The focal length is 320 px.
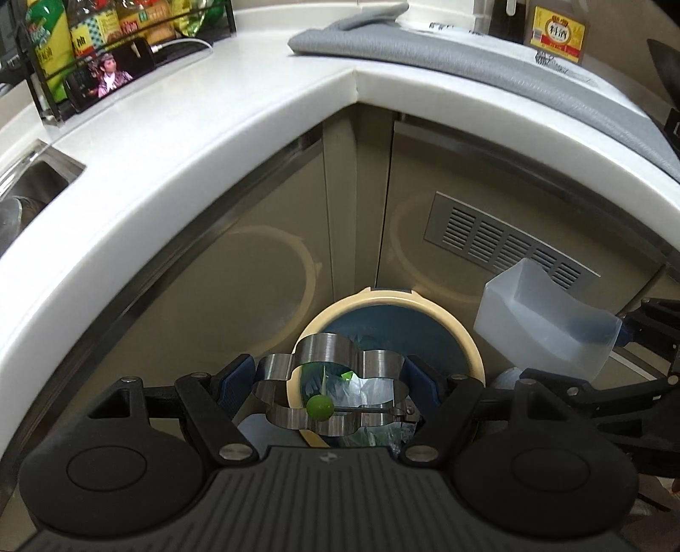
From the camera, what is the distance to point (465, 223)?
35.9 cm

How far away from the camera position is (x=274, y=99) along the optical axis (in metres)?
0.225

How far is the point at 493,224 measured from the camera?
0.334 m

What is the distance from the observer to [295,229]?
0.339 meters

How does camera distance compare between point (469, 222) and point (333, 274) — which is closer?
point (469, 222)

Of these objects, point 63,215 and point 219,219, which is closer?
point 63,215

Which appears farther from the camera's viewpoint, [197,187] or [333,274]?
[333,274]

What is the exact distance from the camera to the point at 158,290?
20.8 centimetres

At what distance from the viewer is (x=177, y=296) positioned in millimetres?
227

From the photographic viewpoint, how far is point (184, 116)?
226 millimetres

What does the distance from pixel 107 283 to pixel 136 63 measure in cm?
47.6

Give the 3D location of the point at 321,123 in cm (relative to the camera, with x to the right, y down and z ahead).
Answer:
(-0.9, -16.0, 28.7)

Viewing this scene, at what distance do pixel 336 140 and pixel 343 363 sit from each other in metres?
0.275

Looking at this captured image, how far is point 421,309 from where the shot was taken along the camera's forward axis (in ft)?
1.611

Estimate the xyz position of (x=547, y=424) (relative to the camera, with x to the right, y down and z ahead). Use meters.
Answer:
(0.054, 0.035, 0.060)

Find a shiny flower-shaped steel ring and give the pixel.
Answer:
(332,382)

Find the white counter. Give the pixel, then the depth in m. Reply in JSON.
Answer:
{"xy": [213, 140], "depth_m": 0.188}

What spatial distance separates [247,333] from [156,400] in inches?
10.44

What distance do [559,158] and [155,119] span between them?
1.211 ft
